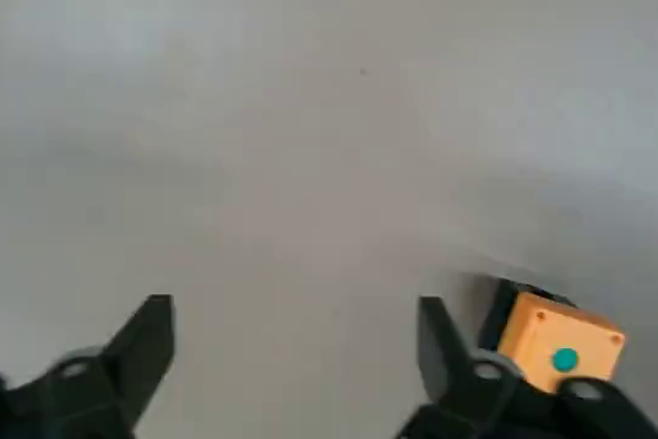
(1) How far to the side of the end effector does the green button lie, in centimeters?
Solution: The off-center distance of the green button from the gripper centerline is 20 cm to the right.
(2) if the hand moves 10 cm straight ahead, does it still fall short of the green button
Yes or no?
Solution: yes
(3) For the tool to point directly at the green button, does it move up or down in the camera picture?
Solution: Per the wrist feed, pointing the jaws at the green button needs a move down.
